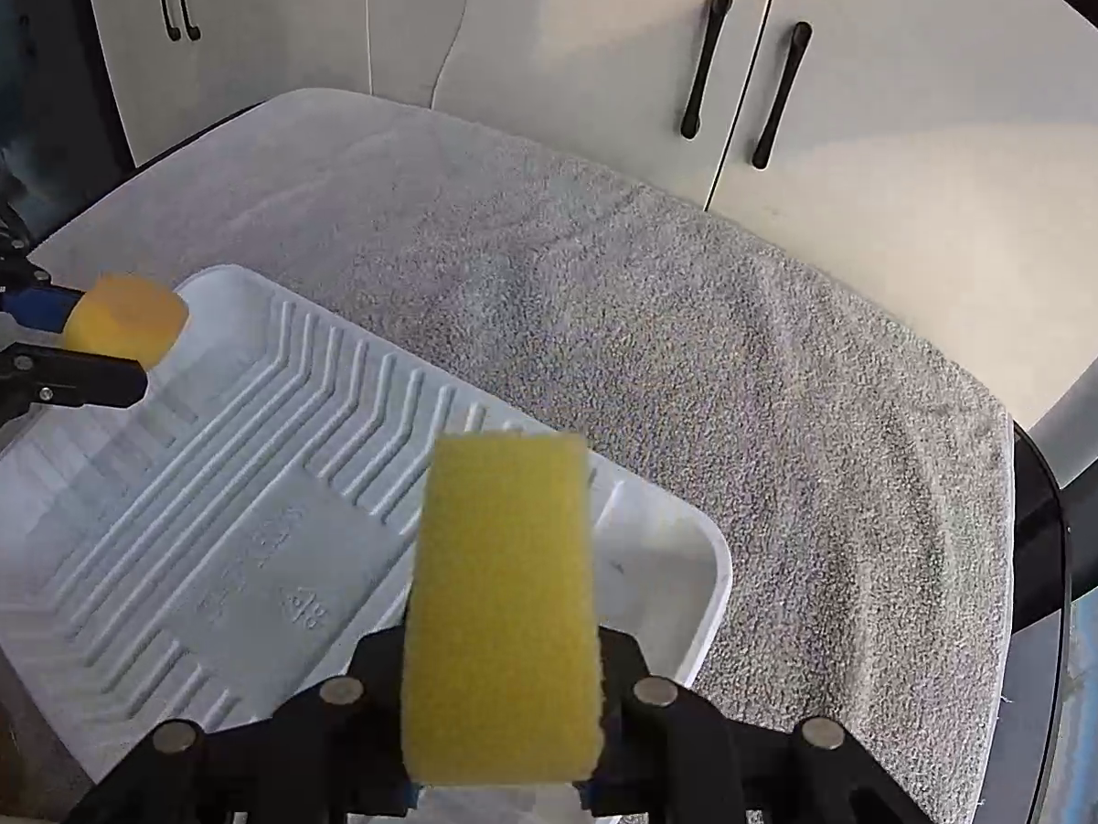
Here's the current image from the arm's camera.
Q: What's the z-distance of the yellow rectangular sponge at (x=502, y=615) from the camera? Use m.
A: Roughly 0.071 meters.
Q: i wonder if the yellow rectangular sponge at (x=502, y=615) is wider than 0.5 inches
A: Yes.
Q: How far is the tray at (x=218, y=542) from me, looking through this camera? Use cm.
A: Roughly 20.1 centimeters.
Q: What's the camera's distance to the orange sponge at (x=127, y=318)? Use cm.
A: Roughly 15.6 centimeters.
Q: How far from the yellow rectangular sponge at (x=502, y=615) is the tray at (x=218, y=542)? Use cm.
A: Roughly 17.2 centimeters.
